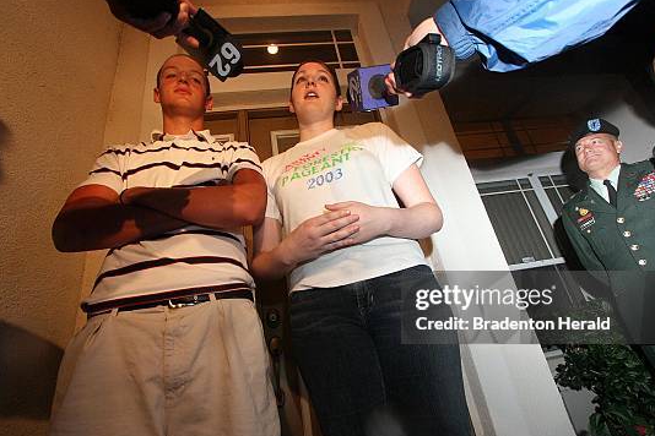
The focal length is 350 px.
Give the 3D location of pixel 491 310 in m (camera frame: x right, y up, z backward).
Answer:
(0.63, -0.36, -1.32)

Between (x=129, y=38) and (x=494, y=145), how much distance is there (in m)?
3.18

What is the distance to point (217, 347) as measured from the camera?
30.5 inches

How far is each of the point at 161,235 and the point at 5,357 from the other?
19.6 inches

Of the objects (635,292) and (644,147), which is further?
(644,147)

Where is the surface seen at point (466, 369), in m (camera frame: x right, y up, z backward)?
(0.50, -0.55, -1.22)

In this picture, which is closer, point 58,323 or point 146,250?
point 146,250

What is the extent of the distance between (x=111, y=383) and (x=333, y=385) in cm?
47

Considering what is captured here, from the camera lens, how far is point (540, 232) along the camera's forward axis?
270 centimetres

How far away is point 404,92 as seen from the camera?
3.24ft

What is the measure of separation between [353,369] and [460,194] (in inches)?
38.4

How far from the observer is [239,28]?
2094 millimetres

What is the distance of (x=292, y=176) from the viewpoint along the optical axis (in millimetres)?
1107

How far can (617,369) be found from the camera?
1478mm

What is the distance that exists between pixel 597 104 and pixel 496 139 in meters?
0.86

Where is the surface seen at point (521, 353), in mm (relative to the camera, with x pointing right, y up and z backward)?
(695, -485, -1211)

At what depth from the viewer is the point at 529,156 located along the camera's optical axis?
9.98 feet

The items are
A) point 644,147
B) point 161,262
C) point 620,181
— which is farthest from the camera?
point 644,147

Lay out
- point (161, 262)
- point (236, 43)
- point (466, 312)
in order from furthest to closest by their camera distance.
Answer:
1. point (466, 312)
2. point (236, 43)
3. point (161, 262)

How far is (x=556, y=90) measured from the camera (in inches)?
125

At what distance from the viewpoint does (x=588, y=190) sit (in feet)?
5.91

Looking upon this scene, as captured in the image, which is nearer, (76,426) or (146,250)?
(76,426)

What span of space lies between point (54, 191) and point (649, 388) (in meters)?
2.43
